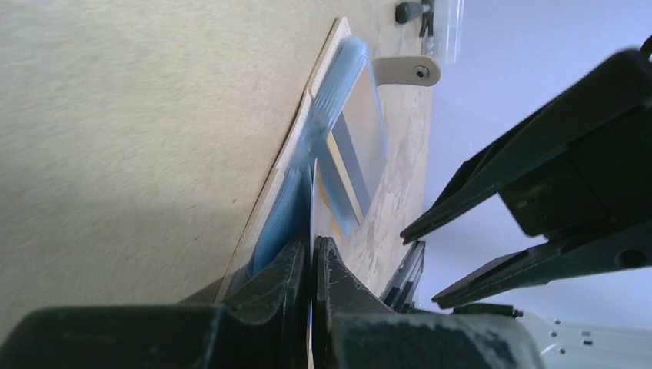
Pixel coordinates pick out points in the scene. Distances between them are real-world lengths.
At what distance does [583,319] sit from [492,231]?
22.2 centimetres

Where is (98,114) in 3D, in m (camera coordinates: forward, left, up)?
(0.069, 0.049, 0.015)

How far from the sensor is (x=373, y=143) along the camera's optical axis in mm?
214

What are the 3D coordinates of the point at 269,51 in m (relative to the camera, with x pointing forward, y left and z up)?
(0.124, 0.023, 0.051)

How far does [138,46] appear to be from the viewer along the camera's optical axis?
0.250 ft

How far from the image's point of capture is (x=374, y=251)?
0.32 m

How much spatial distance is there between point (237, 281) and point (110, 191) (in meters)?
0.06

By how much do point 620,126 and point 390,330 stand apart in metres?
0.16

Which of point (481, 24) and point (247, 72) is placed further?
point (481, 24)

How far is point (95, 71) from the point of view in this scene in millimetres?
68

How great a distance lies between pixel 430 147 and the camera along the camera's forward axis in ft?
2.30

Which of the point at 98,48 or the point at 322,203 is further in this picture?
the point at 322,203

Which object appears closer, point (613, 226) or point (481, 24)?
point (613, 226)

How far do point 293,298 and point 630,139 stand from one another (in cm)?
15.2

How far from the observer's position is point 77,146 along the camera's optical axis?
0.217 ft

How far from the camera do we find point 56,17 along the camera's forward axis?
61 mm

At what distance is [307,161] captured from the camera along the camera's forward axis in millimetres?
155

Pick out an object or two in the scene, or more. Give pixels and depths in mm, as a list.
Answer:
- holder (338, 131): 164 mm
